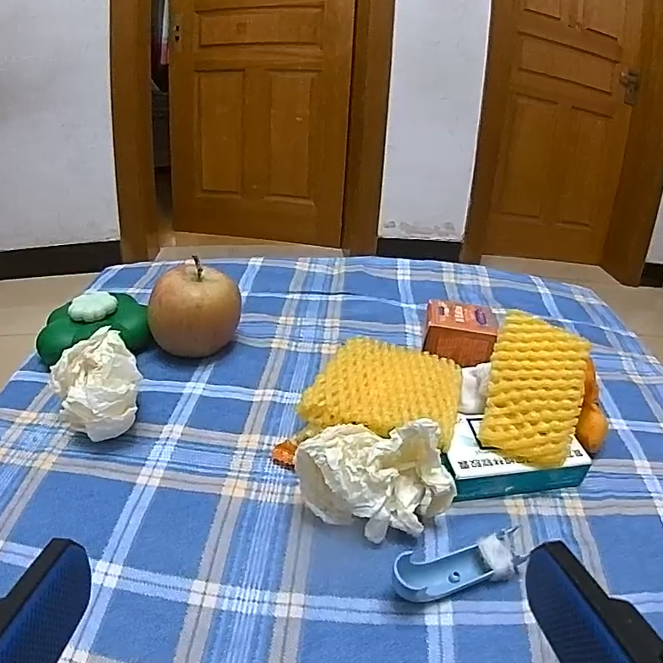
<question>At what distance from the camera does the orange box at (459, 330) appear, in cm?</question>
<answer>Maybe 34 cm.</answer>
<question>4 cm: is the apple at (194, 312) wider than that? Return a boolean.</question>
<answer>True</answer>
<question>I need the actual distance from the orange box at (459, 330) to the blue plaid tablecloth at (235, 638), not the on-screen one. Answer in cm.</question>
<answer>Approximately 24 cm.</answer>
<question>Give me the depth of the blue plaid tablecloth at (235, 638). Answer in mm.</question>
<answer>Looks like 197 mm.</answer>
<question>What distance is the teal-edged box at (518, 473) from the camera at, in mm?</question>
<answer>It's roughly 262 mm from the lens.</answer>
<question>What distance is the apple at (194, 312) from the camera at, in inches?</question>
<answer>Estimated at 13 in.</answer>
